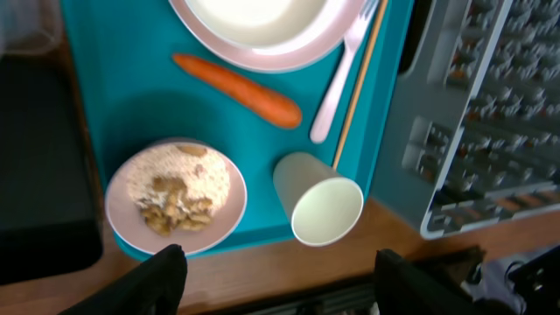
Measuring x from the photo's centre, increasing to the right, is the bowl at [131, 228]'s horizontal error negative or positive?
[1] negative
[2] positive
1
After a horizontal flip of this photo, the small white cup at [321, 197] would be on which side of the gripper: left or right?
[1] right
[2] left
2
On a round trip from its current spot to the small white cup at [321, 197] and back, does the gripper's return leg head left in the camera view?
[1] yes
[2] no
1
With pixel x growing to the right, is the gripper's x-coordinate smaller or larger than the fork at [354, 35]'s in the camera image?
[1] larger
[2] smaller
2
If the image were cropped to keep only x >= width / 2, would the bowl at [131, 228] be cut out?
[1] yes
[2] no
1
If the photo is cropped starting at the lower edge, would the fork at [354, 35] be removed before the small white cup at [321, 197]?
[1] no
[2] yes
1
